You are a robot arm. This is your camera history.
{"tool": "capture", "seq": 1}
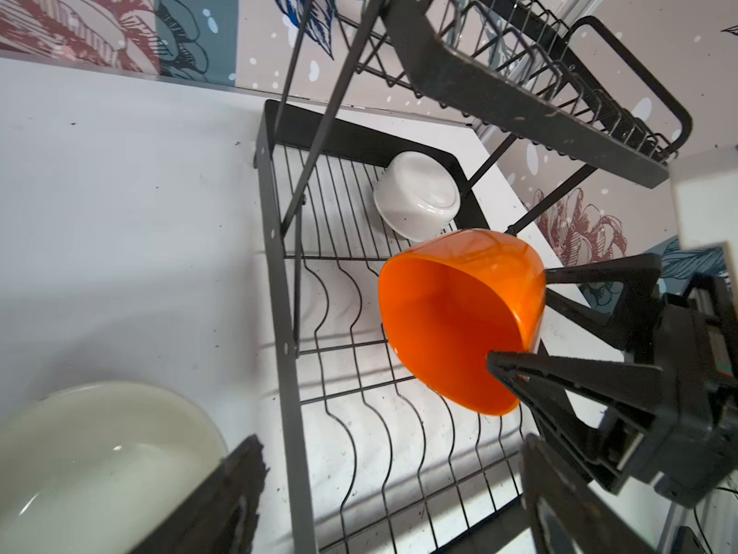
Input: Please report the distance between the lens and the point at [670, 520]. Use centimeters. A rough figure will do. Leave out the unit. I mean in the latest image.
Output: 39
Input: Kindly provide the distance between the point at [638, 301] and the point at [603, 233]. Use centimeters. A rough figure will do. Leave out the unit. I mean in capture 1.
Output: 51
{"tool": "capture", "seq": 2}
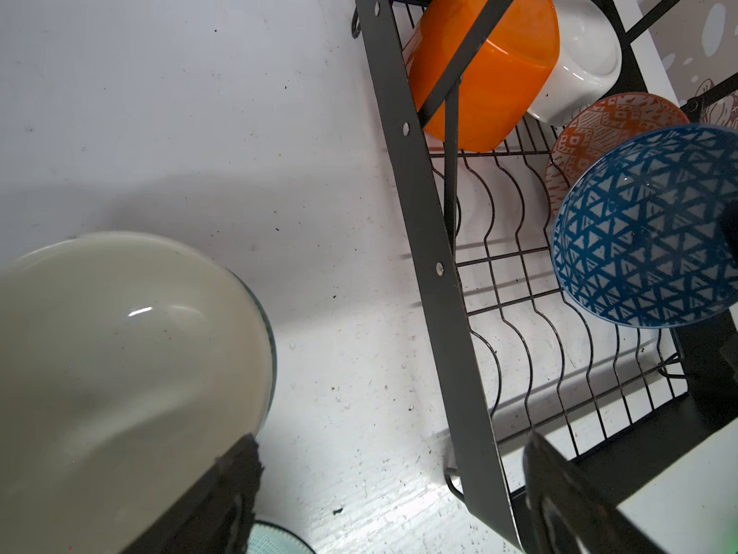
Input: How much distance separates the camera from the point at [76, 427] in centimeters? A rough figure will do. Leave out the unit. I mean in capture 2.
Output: 16
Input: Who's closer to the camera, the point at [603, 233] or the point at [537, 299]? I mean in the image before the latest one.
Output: point at [537, 299]
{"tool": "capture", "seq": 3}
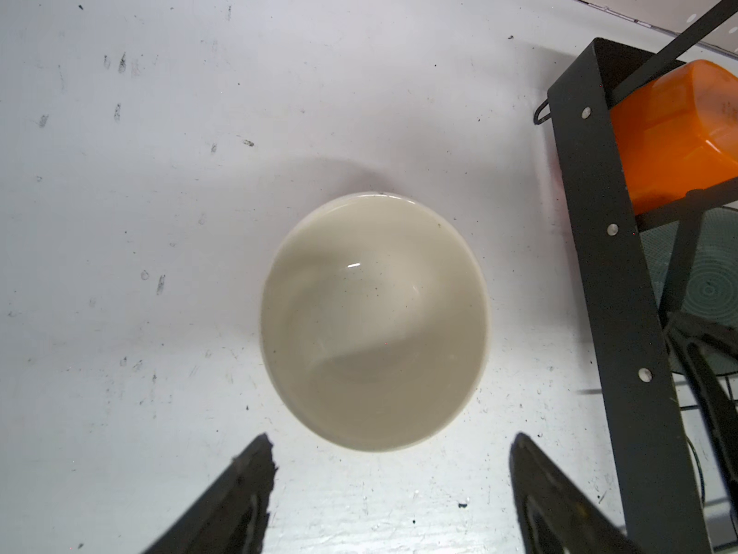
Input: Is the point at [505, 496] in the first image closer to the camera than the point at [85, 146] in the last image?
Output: No.
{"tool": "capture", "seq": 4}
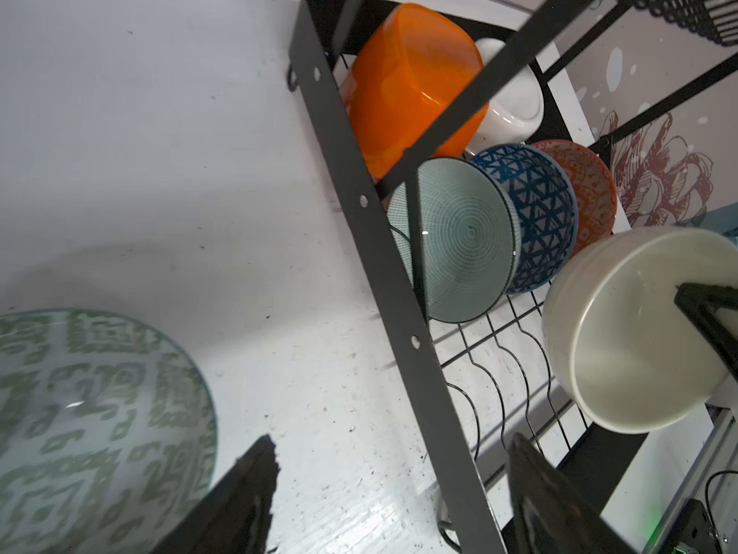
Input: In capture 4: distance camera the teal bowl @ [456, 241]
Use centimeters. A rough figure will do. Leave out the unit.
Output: 22
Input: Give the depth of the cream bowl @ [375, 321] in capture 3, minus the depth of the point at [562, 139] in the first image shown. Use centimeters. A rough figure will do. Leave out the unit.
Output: 5
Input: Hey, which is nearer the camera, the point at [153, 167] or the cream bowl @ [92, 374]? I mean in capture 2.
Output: cream bowl @ [92, 374]
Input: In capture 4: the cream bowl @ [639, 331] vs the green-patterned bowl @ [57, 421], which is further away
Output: cream bowl
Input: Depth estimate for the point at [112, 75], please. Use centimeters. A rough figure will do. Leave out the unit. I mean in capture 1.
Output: 35
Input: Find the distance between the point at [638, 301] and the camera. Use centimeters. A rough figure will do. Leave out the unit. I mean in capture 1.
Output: 19
